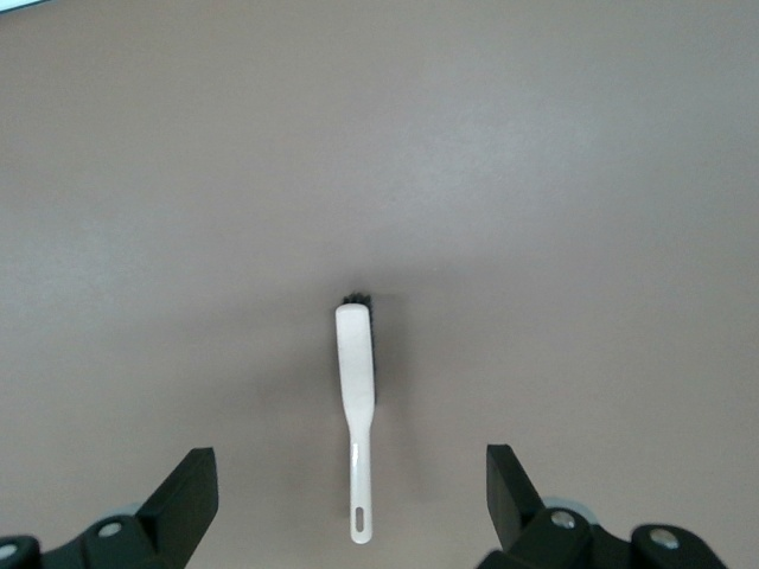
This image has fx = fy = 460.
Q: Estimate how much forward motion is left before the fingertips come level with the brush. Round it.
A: The brush lies ahead of the gripper tips, along the gripper axis, by 0.36m.
